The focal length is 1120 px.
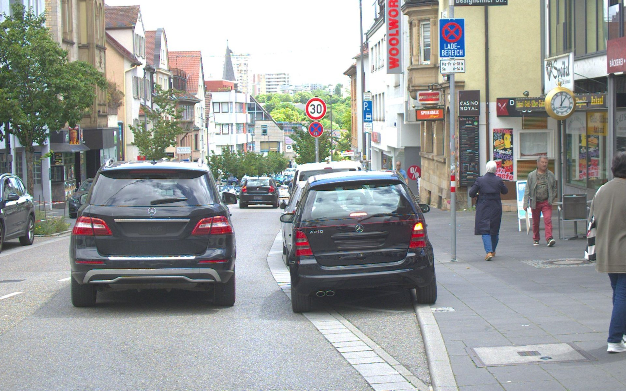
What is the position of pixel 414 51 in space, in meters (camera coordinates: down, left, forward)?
(-5.89, -4.39, 47.46)

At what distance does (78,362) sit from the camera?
931cm

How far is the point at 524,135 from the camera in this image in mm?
35565

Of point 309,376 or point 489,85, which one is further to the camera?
point 489,85

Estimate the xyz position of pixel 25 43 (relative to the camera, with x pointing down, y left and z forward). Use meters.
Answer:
(-4.02, 7.78, 30.45)

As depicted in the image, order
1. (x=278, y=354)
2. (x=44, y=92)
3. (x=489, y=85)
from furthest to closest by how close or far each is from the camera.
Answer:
(x=489, y=85) → (x=44, y=92) → (x=278, y=354)

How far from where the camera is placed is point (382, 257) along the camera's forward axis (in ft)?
40.6

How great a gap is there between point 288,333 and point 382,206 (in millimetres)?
2897

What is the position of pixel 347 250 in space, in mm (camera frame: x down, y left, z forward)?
(649, -407, 12407)

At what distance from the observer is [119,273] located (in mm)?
11993

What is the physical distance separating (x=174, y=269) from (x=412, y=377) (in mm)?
4114

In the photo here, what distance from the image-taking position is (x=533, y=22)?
3536cm

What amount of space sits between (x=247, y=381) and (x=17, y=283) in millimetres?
9157

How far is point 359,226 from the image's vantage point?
1232 centimetres

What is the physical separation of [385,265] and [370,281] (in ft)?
0.80

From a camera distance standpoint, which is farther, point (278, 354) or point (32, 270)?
point (32, 270)

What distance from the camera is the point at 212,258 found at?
39.8 feet

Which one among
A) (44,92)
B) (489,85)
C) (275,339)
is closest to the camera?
(275,339)

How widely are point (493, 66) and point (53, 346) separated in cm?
2705

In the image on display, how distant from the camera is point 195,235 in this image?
40.1 feet

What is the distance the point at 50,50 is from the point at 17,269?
10844mm

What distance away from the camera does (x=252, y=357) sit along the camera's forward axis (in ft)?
31.5

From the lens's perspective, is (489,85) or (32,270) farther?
(489,85)
